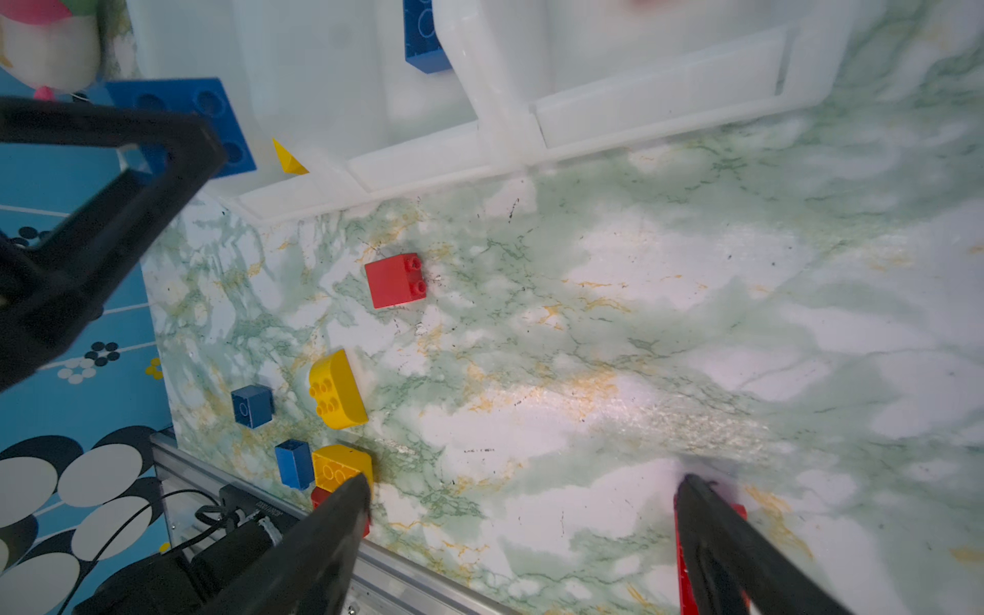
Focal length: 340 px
Where should a text box go to avoid covering the yellow brick at [333, 389], right or left?
right

Rejecting the object shown higher in the frame, which of the red lego at [397, 285] or the blue brick at [295, 462] would be chosen?
the blue brick

